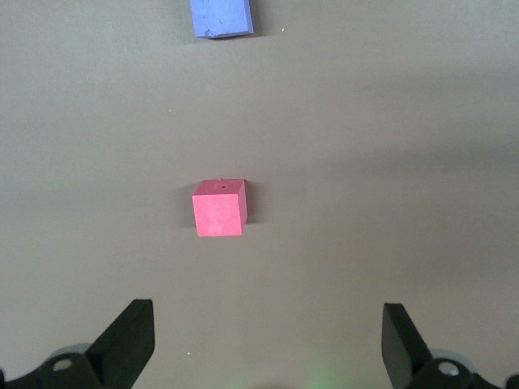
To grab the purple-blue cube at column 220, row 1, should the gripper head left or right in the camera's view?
left
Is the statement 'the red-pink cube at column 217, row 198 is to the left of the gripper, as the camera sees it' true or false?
true
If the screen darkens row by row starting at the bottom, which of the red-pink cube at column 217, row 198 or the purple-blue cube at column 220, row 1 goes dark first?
the red-pink cube
